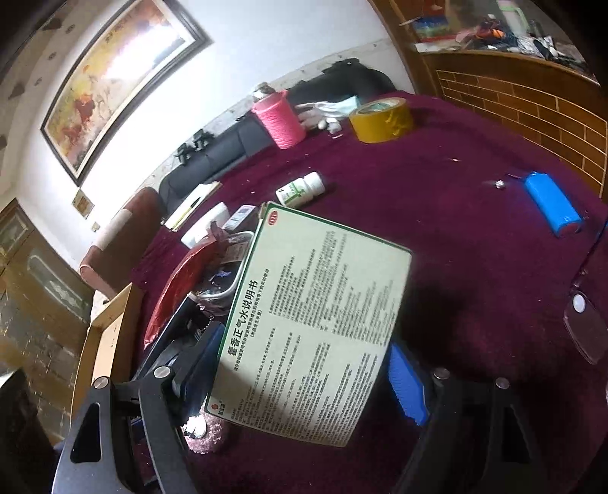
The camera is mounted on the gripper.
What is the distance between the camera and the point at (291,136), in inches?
20.6

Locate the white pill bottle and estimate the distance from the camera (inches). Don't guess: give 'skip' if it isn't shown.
(300,188), 11.5 inches

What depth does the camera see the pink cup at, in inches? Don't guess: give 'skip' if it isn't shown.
19.4

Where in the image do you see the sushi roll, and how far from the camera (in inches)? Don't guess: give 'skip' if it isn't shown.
skip

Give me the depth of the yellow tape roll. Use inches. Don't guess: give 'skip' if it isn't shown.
12.1

